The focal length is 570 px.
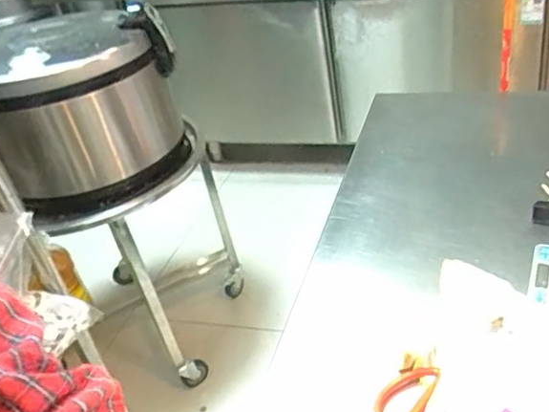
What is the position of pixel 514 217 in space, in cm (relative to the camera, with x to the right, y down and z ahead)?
(29.8, 1.4, 68.7)

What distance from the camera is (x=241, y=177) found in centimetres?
264.5

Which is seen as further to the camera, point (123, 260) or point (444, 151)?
point (123, 260)

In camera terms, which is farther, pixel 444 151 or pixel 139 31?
pixel 139 31

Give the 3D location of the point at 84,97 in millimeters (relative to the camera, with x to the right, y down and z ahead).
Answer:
(-405, -234, 1280)

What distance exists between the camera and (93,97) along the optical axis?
1.312m

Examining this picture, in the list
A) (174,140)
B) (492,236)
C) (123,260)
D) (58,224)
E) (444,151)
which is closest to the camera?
(492,236)

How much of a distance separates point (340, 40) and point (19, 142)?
1171 mm

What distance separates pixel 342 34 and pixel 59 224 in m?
1.186

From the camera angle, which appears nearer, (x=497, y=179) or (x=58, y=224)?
(x=497, y=179)

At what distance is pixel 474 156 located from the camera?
83.3 centimetres

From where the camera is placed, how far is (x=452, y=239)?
2.250ft

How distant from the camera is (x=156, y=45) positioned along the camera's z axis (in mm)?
1349

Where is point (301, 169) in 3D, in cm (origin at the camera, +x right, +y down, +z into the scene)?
(11.9, -16.0, 252.4)

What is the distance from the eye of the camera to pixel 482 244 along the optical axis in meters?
0.669

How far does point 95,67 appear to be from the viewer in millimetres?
1277

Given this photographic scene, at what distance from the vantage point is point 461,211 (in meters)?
0.730

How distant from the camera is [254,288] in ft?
6.263

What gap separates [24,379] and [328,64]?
197.8 centimetres

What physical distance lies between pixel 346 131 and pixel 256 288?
2.601 ft

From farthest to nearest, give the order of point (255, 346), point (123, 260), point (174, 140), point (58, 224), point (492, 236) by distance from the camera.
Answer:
point (123, 260) → point (255, 346) → point (174, 140) → point (58, 224) → point (492, 236)

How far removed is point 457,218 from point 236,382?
111.8 cm

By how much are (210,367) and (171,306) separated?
0.278 metres
